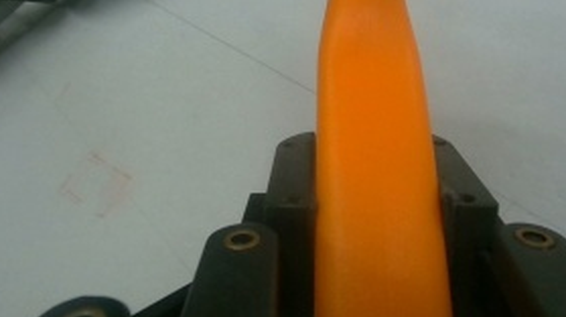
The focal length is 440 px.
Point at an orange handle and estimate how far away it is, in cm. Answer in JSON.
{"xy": [384, 299], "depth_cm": 7.0}
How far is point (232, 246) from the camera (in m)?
0.070
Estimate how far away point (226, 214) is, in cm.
18.7
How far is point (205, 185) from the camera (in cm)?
19.9
